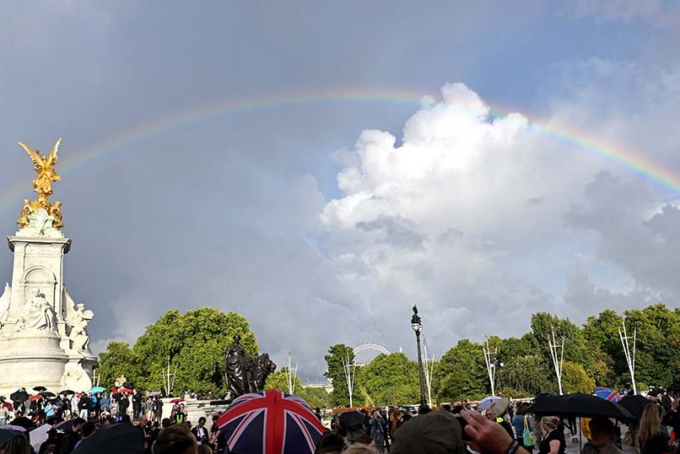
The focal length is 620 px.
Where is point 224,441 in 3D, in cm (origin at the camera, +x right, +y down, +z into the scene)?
(-131, 244, 695)

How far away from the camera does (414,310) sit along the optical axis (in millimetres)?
26343

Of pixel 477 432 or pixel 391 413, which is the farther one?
pixel 391 413

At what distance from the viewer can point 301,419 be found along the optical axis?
233 inches

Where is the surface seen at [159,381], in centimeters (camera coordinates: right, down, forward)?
(-2018, 1729, 6809)

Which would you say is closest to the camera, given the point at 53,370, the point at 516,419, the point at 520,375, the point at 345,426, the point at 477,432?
the point at 477,432

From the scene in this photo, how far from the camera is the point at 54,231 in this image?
50.6 meters

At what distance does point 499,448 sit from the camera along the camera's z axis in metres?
2.10

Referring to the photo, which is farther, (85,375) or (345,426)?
(85,375)

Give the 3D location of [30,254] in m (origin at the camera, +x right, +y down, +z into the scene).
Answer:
(-24.83, 2.23, 48.91)

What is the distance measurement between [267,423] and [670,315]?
82125 millimetres

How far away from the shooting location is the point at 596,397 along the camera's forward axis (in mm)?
6769

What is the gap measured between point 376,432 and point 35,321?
30.9 metres

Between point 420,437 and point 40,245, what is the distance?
53300mm

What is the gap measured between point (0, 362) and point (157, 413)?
48.4ft

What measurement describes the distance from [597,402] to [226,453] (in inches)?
171

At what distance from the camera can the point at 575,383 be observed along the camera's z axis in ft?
209

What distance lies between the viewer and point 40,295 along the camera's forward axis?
46681mm

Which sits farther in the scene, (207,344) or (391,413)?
(207,344)

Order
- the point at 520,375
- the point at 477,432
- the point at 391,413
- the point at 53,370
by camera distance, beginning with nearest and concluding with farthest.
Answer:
the point at 477,432 < the point at 391,413 < the point at 53,370 < the point at 520,375

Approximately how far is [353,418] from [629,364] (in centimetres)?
5587

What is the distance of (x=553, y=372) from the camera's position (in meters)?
67.4

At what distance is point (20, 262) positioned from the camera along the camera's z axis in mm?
48398
